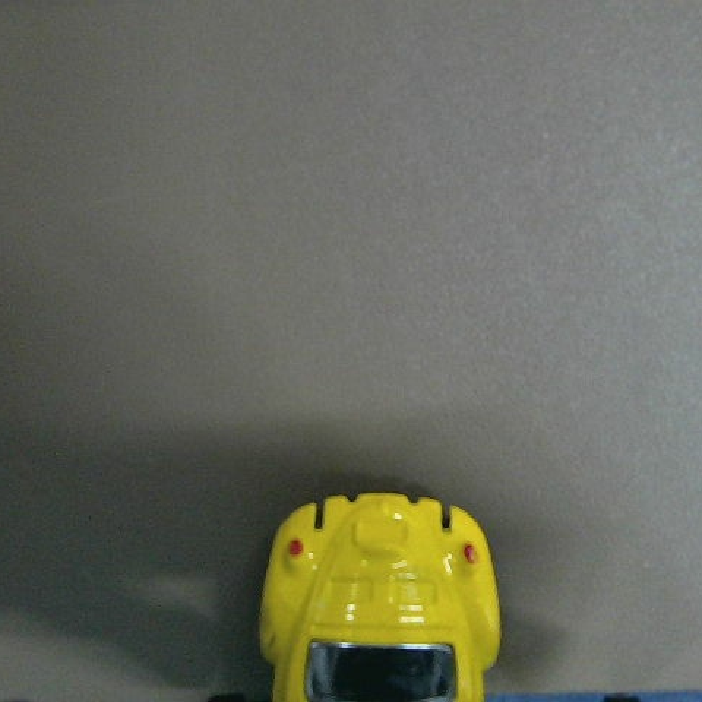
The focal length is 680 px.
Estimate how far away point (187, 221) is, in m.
0.124
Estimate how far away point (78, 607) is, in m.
0.155
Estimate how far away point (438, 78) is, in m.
0.114
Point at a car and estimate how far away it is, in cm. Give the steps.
Pixel: (380, 600)
Opposite edges: (263, 597), (497, 597)
Apparent size = 497 - 263 = 234 px
Real size ~ 4.4 cm
Distance from the camera = focal length * real size / apparent size = 680 * 4.4 / 234 = 12.8 cm
